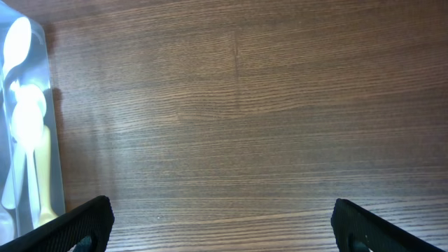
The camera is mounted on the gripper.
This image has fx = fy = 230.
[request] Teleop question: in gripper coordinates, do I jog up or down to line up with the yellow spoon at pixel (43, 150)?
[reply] down
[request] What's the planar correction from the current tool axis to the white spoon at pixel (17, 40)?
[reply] 25.0 cm left, 5.1 cm up
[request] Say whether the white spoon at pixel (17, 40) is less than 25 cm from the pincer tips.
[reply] no
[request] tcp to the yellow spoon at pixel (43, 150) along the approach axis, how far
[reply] ~16.7 cm
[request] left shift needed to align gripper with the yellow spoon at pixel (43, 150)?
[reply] yes
